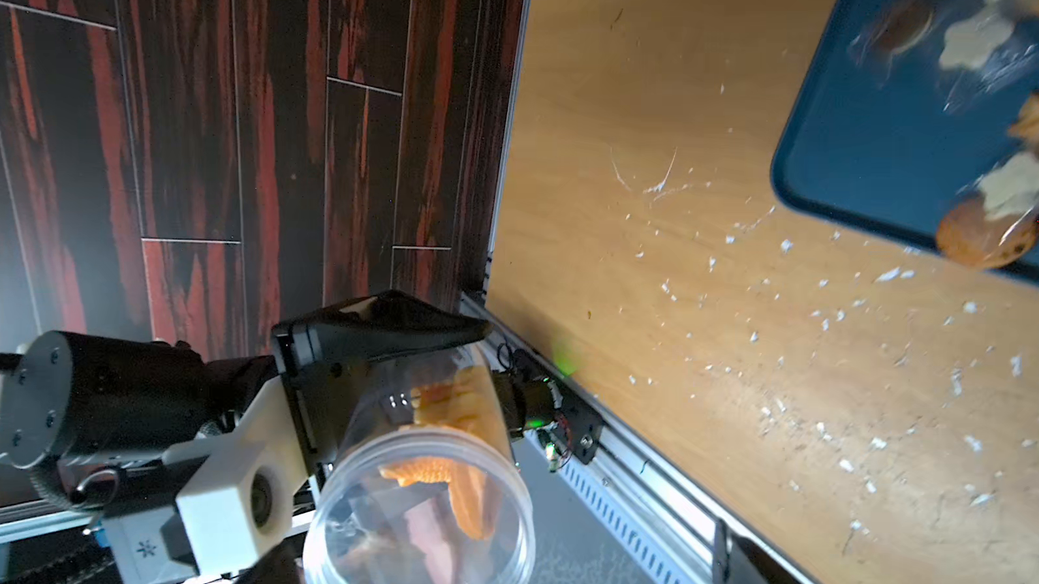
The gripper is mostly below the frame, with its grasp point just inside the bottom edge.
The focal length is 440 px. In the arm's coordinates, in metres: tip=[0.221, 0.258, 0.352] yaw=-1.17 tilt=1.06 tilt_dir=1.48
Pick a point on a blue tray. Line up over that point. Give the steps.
Blue tray: pixel (875, 160)
Going straight down, the gripper lands at: (961, 390)
Offset right in the picture: about -0.046 m
Offset up in the picture: about 0.147 m
Picture right, in the arm's axes = (cos(yaw), sin(yaw)) = (cos(-1.17), sin(-1.17)) = (0.390, -0.921)
Picture up, in the arm's axes = (-sin(yaw), cos(yaw)) = (0.921, 0.390)
Move = offset right * picture right + offset up * picture up = -0.046 * (0.390, -0.921) + 0.147 * (0.921, 0.390) = (0.117, 0.100) m
New position = tip + move = (0.221, 0.258) + (0.117, 0.100) = (0.338, 0.358) m
Length of the move = sqrt(0.117^2 + 0.100^2) = 0.154 m
Lined up before the move (within 0.02 m)? 0.154 >= 0.02, so no
